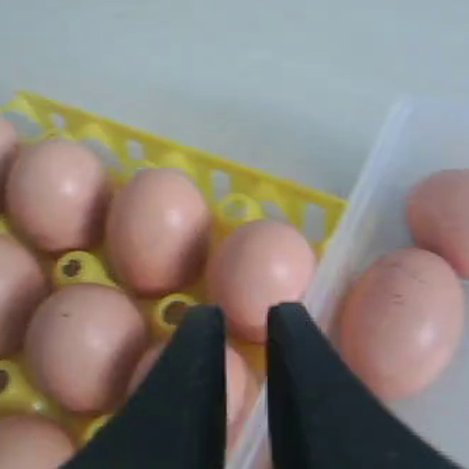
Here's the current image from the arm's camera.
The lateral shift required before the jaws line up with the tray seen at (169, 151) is 29mm to the left.
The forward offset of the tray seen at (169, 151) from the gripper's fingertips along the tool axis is 194mm.
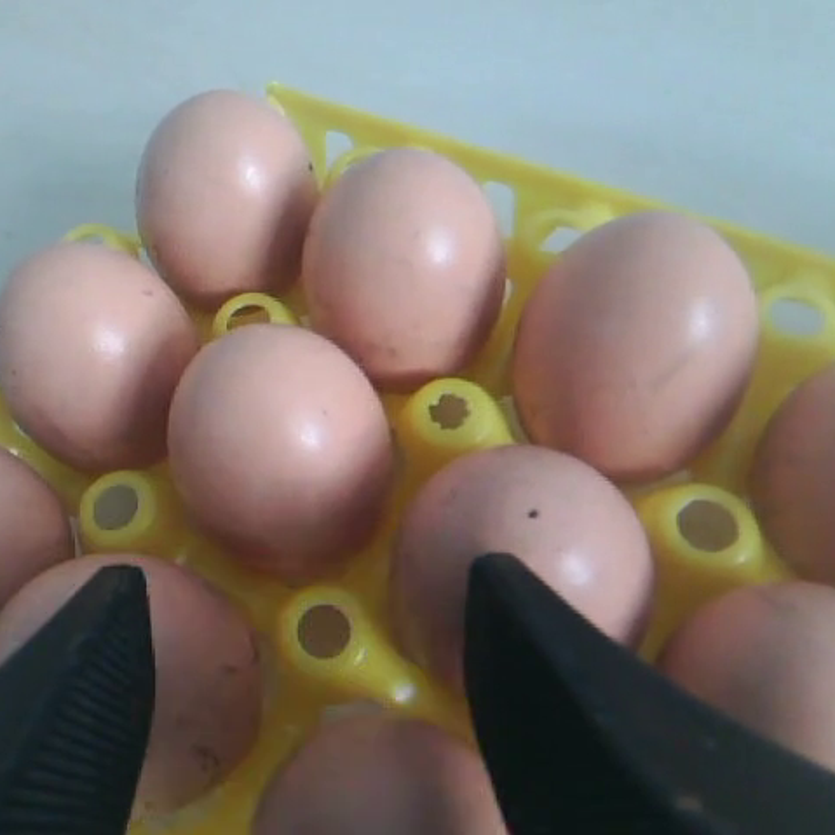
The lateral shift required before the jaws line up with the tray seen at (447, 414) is 28mm to the right.
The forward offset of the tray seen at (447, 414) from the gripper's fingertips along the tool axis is 51mm.
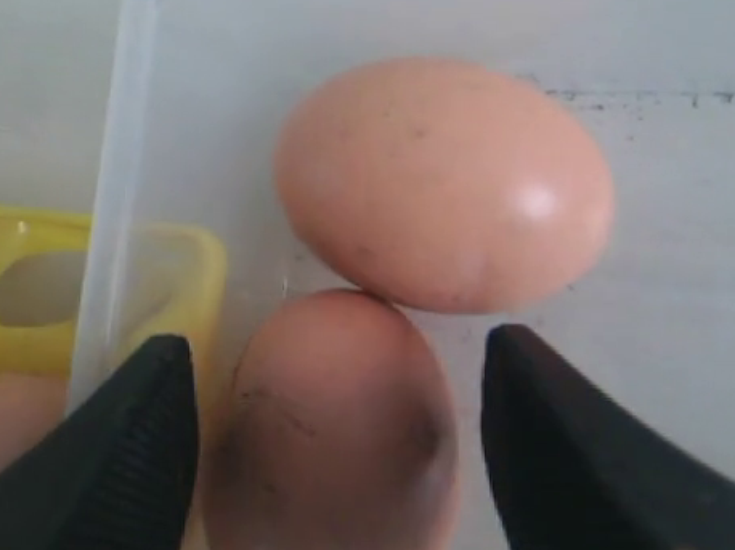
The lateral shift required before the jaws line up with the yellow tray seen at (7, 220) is 65mm to the left.
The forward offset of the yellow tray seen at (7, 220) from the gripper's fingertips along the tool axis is 46mm.
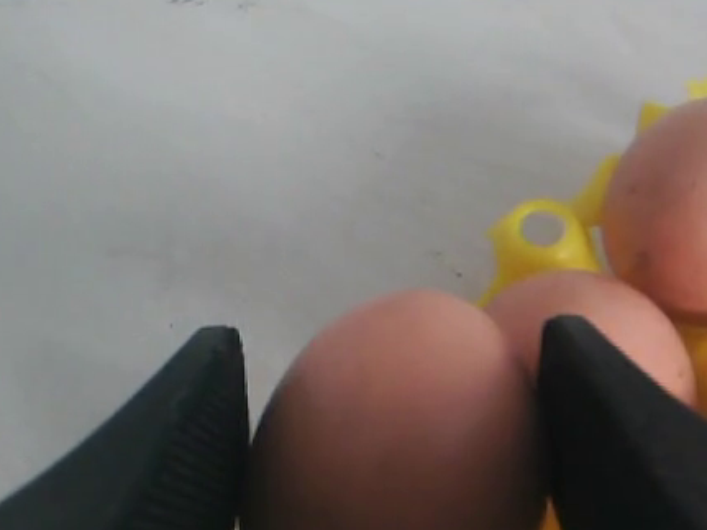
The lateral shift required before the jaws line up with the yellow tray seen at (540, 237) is 34mm to the right.
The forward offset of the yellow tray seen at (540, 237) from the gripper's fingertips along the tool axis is 57mm.
